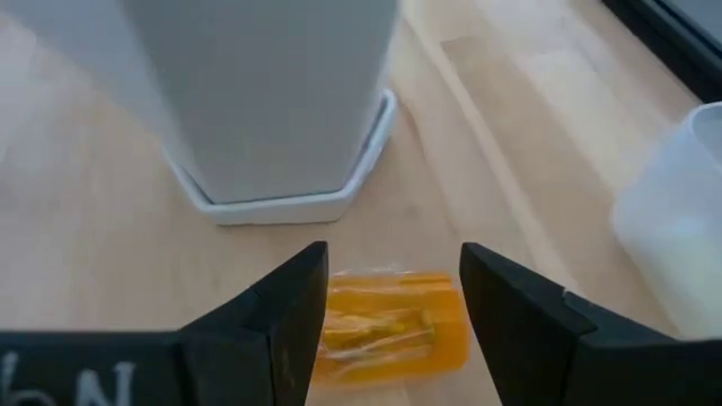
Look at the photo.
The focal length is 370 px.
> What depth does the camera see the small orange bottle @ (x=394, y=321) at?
Depth: 12.8 centimeters.
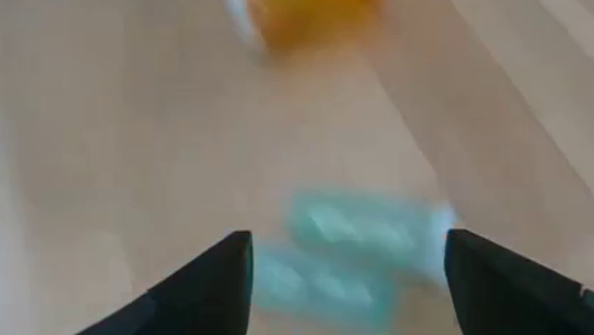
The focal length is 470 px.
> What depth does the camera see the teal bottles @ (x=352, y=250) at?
Depth: 18.5 centimeters.
